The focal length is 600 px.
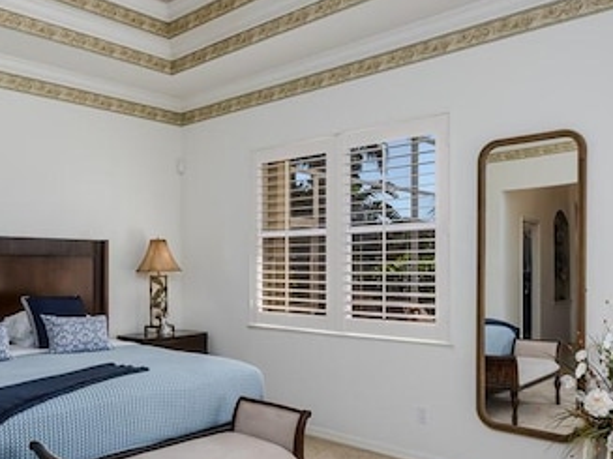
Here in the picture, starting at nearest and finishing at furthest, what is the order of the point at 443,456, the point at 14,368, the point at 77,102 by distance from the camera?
the point at 14,368, the point at 443,456, the point at 77,102

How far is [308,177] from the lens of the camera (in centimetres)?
491

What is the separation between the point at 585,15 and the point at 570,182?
914mm

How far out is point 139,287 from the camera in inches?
212

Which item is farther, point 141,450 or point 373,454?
point 373,454

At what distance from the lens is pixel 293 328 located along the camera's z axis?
16.0 feet

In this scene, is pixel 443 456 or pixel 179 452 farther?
pixel 443 456

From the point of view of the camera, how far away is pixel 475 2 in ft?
13.1

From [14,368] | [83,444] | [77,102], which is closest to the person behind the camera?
[83,444]

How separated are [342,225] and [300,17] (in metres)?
1.51

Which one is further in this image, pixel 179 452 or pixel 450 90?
pixel 450 90

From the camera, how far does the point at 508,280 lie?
12.6ft

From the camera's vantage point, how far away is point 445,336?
13.5ft

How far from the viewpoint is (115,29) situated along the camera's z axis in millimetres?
4403

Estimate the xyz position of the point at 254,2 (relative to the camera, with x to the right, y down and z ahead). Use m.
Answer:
(-0.38, -1.52, 4.17)

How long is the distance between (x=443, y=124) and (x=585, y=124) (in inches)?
33.3

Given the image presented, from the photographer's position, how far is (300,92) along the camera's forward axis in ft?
16.2

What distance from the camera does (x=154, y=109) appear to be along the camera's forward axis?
220 inches

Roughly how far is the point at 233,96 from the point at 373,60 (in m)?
1.42

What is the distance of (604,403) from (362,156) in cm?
228

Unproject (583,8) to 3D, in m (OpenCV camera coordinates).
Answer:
(1.49, -1.20, 3.70)

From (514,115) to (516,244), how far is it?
78cm

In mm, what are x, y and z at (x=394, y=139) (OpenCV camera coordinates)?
(591, -620, 4423)
